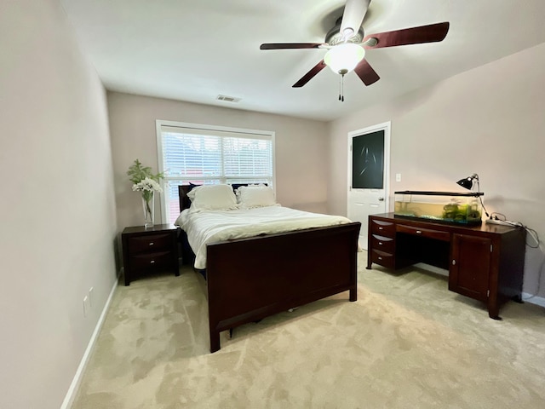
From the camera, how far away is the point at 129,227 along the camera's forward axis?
312 centimetres

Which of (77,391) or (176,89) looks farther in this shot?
(176,89)

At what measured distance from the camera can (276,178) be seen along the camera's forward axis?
422cm

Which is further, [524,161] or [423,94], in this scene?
[423,94]

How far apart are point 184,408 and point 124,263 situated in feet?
6.42

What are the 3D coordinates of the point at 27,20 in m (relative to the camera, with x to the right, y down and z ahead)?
(-1.17, -0.88, 1.10)

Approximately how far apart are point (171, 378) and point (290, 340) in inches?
32.1

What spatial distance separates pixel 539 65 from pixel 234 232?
3084 millimetres

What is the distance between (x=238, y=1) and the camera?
1534mm

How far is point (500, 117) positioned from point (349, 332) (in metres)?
2.61

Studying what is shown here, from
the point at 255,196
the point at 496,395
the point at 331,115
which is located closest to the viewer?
the point at 496,395

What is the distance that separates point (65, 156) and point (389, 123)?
12.2 ft

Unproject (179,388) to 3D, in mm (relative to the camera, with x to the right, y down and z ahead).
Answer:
(-536, 1060, 1316)

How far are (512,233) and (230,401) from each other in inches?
103

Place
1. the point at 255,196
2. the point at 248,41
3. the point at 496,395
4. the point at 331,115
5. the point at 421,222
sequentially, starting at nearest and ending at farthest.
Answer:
the point at 496,395
the point at 248,41
the point at 421,222
the point at 255,196
the point at 331,115

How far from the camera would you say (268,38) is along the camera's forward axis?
193 cm

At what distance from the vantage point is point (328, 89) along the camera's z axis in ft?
9.75

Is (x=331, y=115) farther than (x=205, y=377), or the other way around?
(x=331, y=115)

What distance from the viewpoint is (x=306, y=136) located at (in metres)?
4.47

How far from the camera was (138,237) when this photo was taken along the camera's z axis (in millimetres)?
2752

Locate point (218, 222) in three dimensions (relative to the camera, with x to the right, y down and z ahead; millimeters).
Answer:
(-511, 173, 2162)

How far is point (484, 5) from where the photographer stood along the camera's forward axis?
5.15 feet

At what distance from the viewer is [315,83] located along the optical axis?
280 cm
